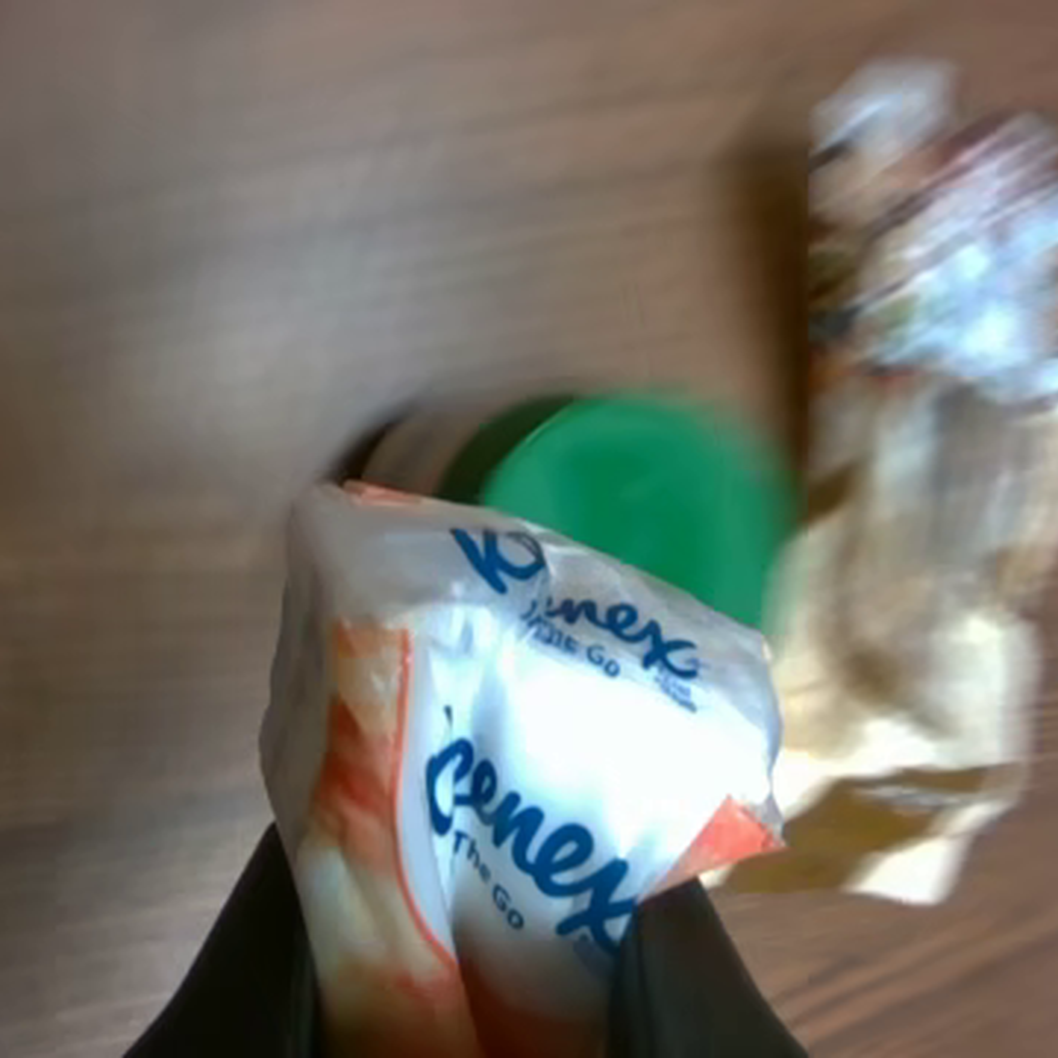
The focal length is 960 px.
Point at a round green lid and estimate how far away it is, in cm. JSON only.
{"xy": [645, 474], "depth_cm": 17.4}
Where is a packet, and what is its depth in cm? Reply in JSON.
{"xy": [521, 724], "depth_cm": 6.8}
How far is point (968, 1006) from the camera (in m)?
0.331
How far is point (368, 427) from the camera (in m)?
0.243
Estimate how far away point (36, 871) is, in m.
0.232
